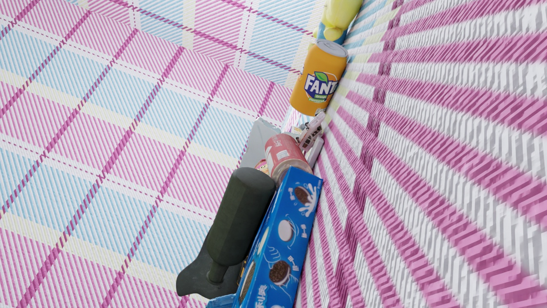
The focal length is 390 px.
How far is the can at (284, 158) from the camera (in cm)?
68.6
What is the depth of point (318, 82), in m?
0.751
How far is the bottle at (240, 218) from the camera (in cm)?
62.4
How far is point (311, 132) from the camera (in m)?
0.705
